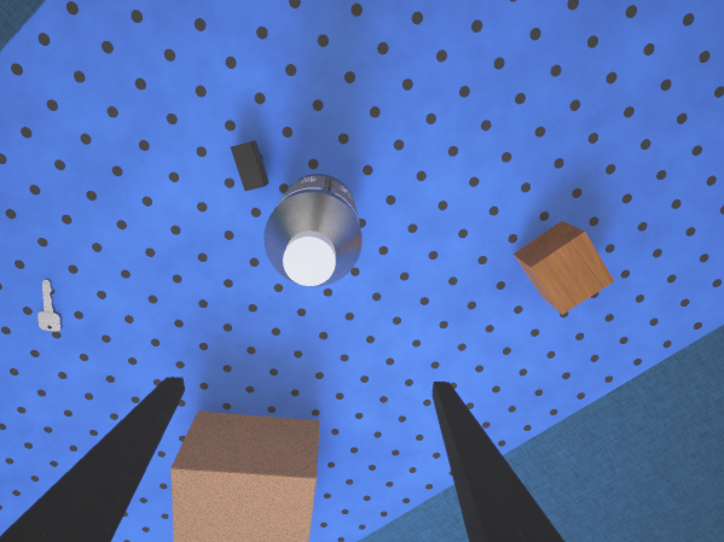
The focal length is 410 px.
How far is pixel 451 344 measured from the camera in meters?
0.420

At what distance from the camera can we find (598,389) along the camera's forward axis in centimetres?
45.0

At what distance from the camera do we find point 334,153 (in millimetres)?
348

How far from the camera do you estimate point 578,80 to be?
0.341m

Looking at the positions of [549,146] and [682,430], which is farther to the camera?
[682,430]

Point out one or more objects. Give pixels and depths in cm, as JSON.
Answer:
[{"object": "bottle", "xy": [314, 231], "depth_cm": 24.5}, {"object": "key", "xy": [48, 310], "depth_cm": 37.8}, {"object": "block", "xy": [249, 165], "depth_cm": 32.6}, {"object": "box", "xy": [244, 489], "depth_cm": 37.2}]

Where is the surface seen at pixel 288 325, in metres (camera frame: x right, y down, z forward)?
(-0.073, 0.053, 0.402)

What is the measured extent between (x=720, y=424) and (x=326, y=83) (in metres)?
1.802

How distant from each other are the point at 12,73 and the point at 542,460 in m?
1.668

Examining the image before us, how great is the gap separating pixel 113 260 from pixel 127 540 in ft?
1.188

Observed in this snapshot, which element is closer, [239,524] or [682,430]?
[239,524]

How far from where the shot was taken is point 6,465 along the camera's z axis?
441 mm

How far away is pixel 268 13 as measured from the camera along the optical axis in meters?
0.310

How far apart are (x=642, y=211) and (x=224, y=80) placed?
38.2 centimetres

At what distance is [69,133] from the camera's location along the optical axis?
1.080ft

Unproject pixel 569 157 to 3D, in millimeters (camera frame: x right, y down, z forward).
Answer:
(179, -99, 362)

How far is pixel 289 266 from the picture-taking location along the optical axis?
234 millimetres

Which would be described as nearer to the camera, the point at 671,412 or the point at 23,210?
the point at 23,210
